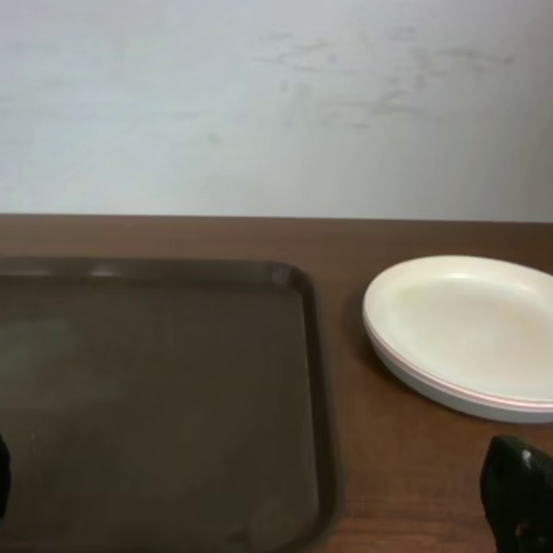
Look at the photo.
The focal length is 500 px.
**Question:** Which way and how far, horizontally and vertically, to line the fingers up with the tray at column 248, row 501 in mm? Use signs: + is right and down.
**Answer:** (+2, +157)

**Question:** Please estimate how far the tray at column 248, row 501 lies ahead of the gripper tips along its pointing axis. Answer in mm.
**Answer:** 126

